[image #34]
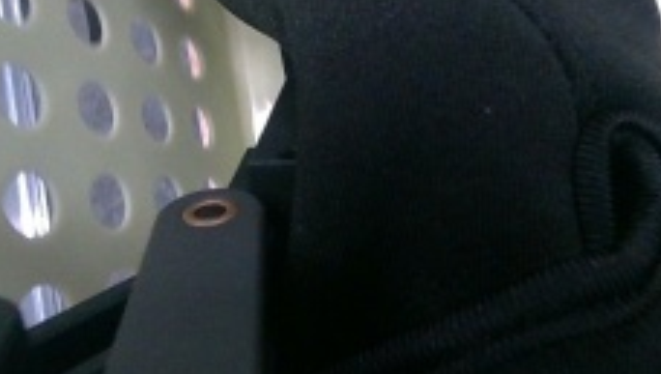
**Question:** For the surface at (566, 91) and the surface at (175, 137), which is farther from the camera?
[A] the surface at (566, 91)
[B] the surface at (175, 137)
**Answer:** [B]

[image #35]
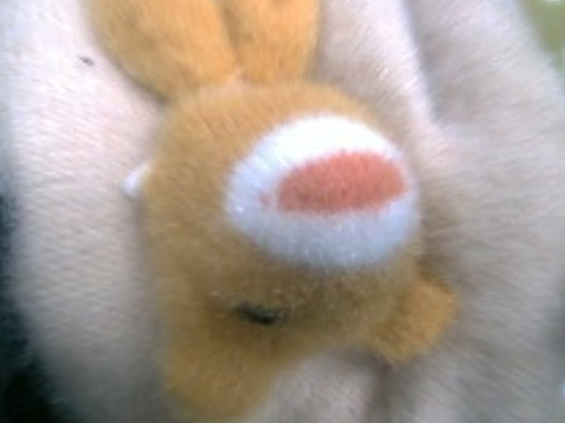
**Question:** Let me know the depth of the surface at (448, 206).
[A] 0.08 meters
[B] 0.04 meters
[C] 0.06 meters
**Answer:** [A]

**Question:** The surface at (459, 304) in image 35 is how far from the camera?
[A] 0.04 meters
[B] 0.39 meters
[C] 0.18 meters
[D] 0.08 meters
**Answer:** [D]

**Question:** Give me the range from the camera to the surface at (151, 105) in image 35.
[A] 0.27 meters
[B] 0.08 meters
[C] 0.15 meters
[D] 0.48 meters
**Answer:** [B]

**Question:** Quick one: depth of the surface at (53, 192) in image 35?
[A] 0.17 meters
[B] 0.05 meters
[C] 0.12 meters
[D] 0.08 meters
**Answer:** [D]

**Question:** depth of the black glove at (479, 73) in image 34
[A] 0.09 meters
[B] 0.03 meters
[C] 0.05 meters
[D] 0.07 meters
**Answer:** [D]

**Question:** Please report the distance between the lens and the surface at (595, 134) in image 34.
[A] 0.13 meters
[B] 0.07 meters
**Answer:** [B]

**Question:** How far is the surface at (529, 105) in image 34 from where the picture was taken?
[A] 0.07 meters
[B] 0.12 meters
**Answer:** [A]

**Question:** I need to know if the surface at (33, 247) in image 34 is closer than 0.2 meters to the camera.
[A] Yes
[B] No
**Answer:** [A]

